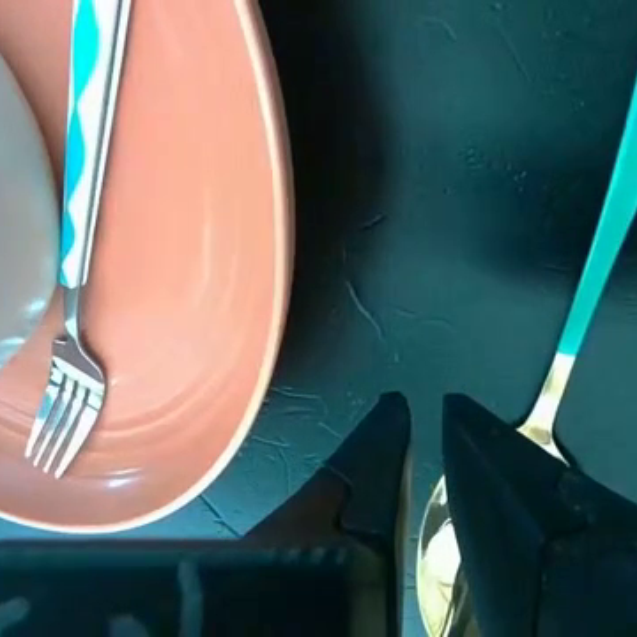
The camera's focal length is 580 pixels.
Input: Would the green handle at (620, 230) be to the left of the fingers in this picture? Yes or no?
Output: No
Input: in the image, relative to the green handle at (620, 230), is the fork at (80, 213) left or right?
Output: Left
